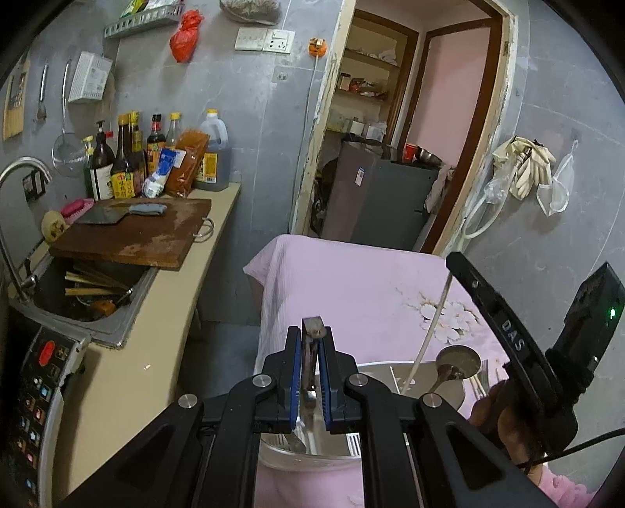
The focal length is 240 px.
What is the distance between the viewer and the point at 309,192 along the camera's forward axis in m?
0.82

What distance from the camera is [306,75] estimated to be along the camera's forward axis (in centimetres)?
54.9

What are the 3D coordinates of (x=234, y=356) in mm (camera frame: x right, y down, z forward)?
(-349, 392, 1042)

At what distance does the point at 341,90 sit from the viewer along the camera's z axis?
1590mm

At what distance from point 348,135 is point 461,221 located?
4.117 ft

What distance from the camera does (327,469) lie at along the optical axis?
0.19 meters

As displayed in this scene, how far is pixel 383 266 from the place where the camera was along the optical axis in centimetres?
52.4

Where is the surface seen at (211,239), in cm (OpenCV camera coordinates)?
(-20.3, -6.9, 47.3)

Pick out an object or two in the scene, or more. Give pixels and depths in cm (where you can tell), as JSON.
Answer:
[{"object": "pink floral cloth", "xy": [352, 281], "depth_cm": 45.9}, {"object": "flat metal utensil handle", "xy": [313, 332], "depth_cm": 11.3}, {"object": "steel basin", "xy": [375, 371]}]

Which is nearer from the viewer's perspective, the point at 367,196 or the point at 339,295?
the point at 339,295

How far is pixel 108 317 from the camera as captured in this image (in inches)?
10.71

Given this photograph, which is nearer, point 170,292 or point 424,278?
point 170,292

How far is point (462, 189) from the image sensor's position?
0.89 metres

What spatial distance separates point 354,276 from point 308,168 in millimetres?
470

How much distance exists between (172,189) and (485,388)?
87.4 cm

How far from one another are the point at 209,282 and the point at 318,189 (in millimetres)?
1163

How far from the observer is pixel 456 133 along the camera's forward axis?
1.05m

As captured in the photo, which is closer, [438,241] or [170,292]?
[170,292]
